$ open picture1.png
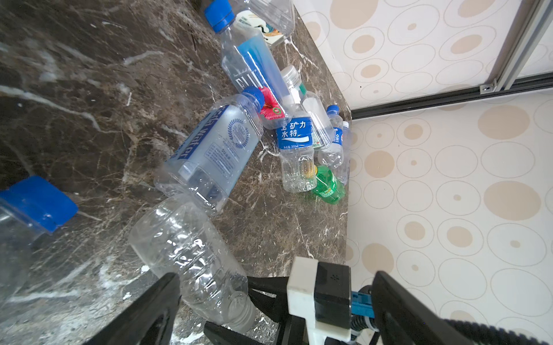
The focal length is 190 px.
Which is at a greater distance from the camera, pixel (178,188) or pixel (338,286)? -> pixel (178,188)
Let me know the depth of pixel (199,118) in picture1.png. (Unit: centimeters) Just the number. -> 23
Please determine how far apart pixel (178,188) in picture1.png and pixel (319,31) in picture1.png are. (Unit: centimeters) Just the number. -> 55
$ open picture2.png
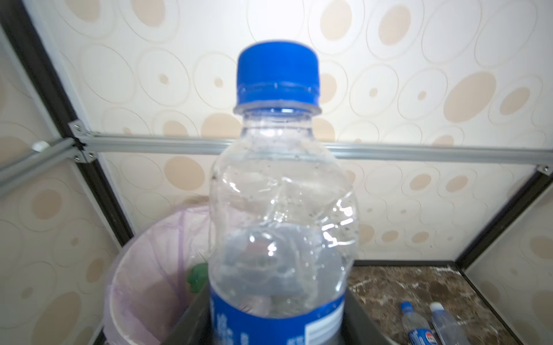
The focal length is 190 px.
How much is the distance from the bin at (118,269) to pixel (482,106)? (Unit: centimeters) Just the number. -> 81
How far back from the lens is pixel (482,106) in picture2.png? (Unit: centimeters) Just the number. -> 44
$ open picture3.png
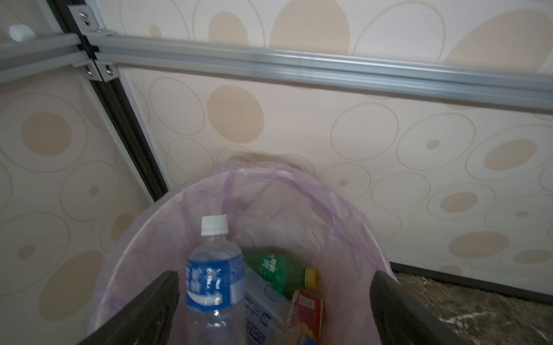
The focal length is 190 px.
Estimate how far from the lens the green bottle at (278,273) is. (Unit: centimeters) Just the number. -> 34
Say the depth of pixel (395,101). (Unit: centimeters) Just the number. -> 28
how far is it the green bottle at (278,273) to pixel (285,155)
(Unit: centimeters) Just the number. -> 20
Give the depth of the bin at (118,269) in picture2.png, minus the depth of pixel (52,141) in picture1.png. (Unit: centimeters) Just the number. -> 19
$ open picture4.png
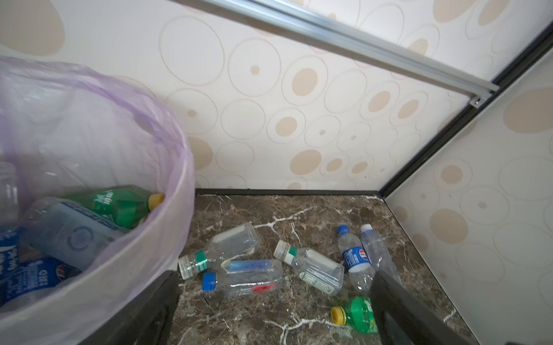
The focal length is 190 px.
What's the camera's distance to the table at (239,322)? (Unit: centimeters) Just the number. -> 37
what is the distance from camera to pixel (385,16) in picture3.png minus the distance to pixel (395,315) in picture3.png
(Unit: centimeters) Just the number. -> 15
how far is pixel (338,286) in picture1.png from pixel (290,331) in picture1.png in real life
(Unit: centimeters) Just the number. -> 8
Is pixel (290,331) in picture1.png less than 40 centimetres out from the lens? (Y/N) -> Y.
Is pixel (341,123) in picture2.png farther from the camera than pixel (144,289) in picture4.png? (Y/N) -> Y.
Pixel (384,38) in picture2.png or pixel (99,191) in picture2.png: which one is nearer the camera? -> pixel (384,38) in picture2.png
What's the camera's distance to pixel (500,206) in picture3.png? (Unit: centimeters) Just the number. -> 37
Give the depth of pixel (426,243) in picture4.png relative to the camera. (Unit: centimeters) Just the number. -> 69
